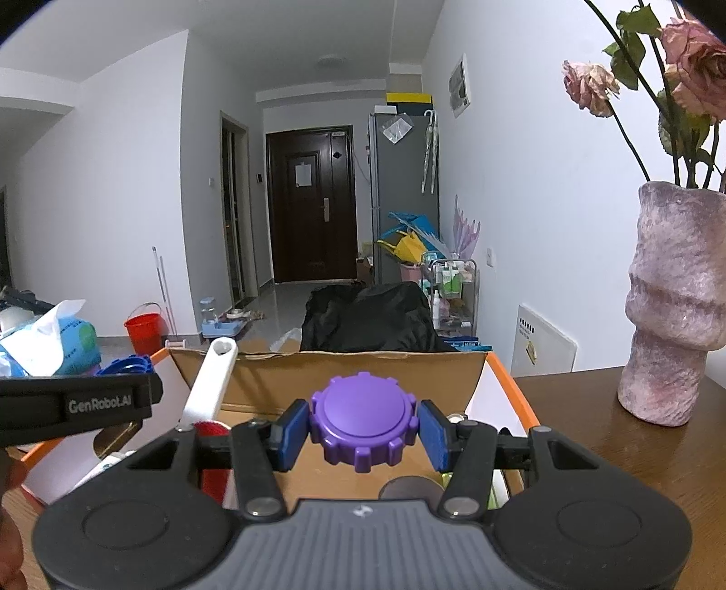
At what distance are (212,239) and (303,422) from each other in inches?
121.08

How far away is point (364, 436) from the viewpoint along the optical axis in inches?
5.09

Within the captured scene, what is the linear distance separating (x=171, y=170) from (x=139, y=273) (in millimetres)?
858

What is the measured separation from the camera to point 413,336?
1.282 meters

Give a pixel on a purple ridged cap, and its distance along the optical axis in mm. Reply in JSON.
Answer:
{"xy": [363, 420], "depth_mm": 136}

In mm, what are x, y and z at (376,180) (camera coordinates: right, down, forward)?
(101, -1180, 2540)

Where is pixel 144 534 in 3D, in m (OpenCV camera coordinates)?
(-0.037, 0.035, 0.040)

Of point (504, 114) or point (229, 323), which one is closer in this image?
point (504, 114)

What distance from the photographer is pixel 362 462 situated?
12.5 centimetres

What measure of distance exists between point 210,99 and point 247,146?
103.8 cm

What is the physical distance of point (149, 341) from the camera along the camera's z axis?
2.273 metres

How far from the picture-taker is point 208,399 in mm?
242

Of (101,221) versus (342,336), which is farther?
(101,221)

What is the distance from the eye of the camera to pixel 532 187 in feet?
3.374

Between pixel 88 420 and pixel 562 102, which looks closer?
pixel 88 420

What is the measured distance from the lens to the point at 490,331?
1569 mm

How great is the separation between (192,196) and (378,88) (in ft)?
9.081

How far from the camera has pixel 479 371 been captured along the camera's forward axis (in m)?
0.290
